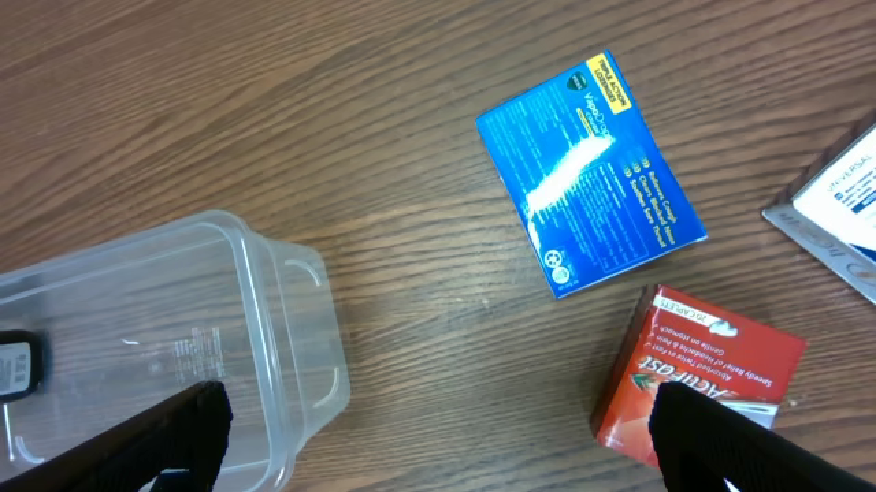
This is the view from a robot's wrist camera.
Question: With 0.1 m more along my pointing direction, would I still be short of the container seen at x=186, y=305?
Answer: yes

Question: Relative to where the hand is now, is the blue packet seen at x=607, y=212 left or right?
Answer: right

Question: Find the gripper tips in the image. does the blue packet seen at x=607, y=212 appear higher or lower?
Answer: higher

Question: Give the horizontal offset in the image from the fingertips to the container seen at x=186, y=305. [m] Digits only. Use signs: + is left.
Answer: 0.18

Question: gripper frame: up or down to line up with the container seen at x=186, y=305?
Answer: down

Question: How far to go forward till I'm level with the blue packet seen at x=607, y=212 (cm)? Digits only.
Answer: 15

